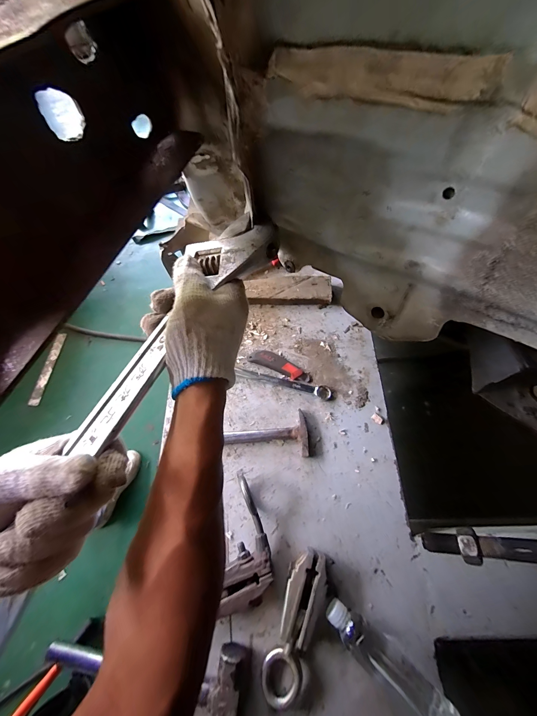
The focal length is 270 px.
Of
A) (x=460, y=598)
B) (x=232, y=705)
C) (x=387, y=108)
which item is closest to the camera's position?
(x=387, y=108)

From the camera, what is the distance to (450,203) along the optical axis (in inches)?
7.99

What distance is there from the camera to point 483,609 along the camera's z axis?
1.557 feet

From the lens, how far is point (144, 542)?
21.2 centimetres

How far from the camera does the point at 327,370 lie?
647 millimetres

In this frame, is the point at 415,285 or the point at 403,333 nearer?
the point at 415,285

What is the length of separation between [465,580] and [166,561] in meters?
0.584

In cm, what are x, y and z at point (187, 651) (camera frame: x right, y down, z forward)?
(-5.6, 20.2, 18.7)

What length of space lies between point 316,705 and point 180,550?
0.448 m

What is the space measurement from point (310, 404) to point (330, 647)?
39.9 centimetres

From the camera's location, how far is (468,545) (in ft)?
0.721

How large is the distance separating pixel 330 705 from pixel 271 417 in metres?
0.444

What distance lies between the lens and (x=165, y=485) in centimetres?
21.7

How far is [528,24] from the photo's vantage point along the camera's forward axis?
12.7 centimetres

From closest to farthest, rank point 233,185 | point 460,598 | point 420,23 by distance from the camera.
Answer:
1. point 420,23
2. point 233,185
3. point 460,598

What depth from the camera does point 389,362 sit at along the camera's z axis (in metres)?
1.249

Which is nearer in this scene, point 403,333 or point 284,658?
point 403,333

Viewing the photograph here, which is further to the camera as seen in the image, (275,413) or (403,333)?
(275,413)

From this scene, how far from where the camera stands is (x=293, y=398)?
2.021 ft

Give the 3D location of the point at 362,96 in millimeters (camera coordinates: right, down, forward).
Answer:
(59, -163, 169)

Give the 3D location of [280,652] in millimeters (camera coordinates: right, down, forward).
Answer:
(19, 459, 424)

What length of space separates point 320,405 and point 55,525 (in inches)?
19.86

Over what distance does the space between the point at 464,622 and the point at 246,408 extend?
526 millimetres
